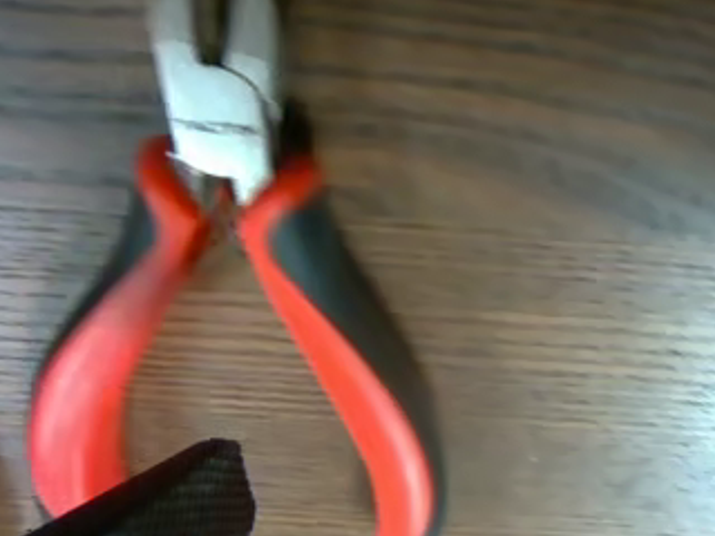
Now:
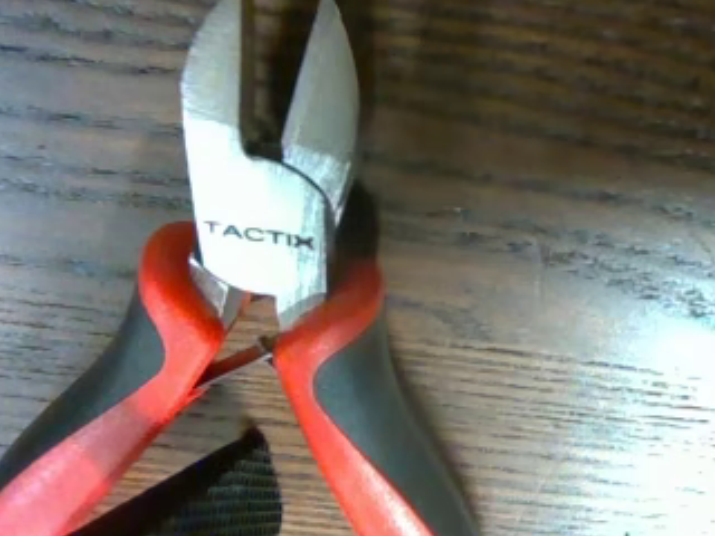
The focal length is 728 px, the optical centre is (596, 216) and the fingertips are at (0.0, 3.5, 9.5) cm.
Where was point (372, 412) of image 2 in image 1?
[318, 269]
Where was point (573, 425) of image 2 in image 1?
[496, 287]
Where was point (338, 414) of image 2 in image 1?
[294, 273]
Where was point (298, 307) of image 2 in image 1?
[254, 188]
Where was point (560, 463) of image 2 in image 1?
[493, 324]
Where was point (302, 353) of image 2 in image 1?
[260, 220]
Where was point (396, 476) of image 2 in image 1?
[349, 330]
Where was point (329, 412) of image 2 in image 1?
[286, 271]
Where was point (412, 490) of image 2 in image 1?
[359, 336]
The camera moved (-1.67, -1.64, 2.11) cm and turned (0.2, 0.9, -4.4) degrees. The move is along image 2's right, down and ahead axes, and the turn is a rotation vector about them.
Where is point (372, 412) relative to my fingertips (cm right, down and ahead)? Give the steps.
Same point in image 1: (318, 269)
Lens distortion: small
Without the rotation = (318, 269) rotated by (-0.2, -0.9, 4.4) degrees = (301, 250)
Parallax in y = 250 - 412 = -162 px
Pixels from centre = 250 - 216 = 34 px
Depth = (focal length × move down - pixels from centre × move ahead) / parallax = (728 × (-1.64) - 34 × 2.11) / (-162) = (-1193.92 - 71.74) / (-162) = -1265.66 / (-162) = 7.8 cm
Right of the camera = (x - centre x) × depth / focal length = (372 - 596) × 7.8 / 728 = -2.4 cm
Down from the camera = (y - centre y) × depth / focal length = (412 - 216) × 7.8 / 728 = 2.1 cm
Offset = (right, down, depth) - fingertips = (-2.4, 2.1, 7.8) - (0.0, 3.5, 9.5) = (-2.4, -1.4, -1.7) cm
Would the fingertips close on that exact spot? no
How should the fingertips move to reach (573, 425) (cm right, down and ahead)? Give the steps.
Same point in image 1: (496, 287)
Lens distortion: small
Without the rotation = (496, 287) rotated by (-0.2, -0.9, 4.4) degrees = (479, 281)
Parallax in y = 281 - 425 = -144 px
Pixels from centre = 281 - 216 = 65 px
Depth = (focal length × move down - pixels from centre × move ahead) / parallax = (728 × (-1.64) - 65 × 2.11) / (-144) = (-1193.92 - 137.15) / (-144) = -1331.07 / (-144) = 9.2 cm
Right of the camera = (x - centre x) × depth / focal length = (573 - 596) × 9.2 / 728 = -0.3 cm
Down from the camera = (y - centre y) × depth / focal length = (425 - 216) × 9.2 / 728 = 2.6 cm
Offset = (right, down, depth) - fingertips = (-0.3, 2.6, 9.2) - (0.0, 3.5, 9.5) = (-0.3, -0.9, -0.3) cm
Would the fingertips close on that exact spot? yes
